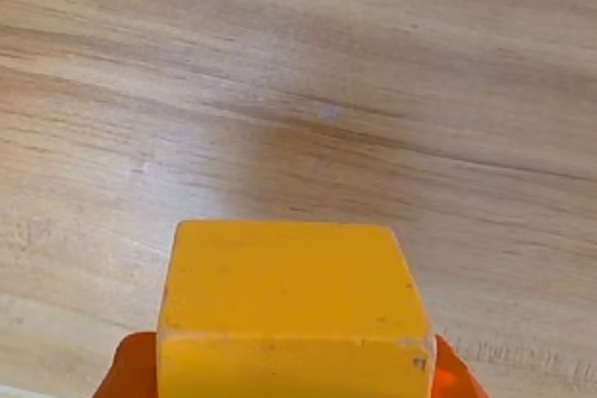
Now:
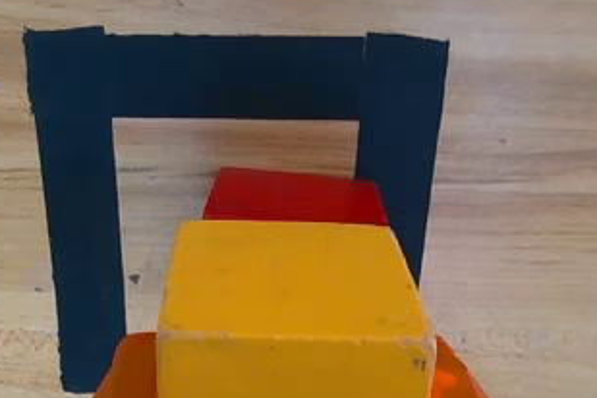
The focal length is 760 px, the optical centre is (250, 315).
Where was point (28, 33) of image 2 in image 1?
out of view
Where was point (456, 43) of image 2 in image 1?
out of view
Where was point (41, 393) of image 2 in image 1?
out of view
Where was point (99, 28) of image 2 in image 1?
out of view
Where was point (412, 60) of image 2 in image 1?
out of view
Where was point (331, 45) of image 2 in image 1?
out of view
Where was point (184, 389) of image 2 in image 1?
moved
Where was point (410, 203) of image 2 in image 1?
out of view
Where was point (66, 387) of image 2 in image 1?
out of view
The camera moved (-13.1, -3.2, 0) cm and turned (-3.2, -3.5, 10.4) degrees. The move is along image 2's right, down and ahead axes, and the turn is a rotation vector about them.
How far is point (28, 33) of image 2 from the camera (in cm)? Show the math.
Match in image 1: out of view, so can't triangulate
Depth by eye ≈ 18.3 cm
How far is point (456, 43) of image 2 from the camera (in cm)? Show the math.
Match in image 1: out of view, so can't triangulate
Depth by eye ≈ 17.9 cm
